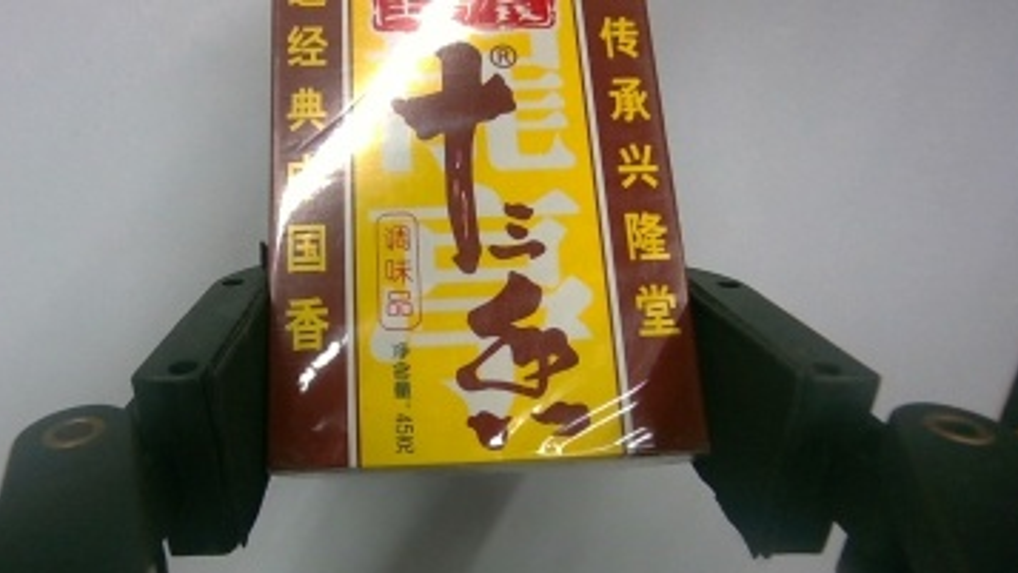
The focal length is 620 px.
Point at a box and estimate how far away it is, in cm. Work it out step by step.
Position in the image: (480, 337)
Endpoints: (271, 235), (676, 229)
Span in the image = √((676 − 271)² + (235 − 229)²) = 405 px
Real span ≈ 5.4 cm
Distance from the camera = focal length × real span ÷ span in the image = 620 × 5.4 ÷ 405 = 8.3 cm
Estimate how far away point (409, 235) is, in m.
0.081
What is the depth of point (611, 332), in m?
0.079
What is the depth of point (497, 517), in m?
0.132
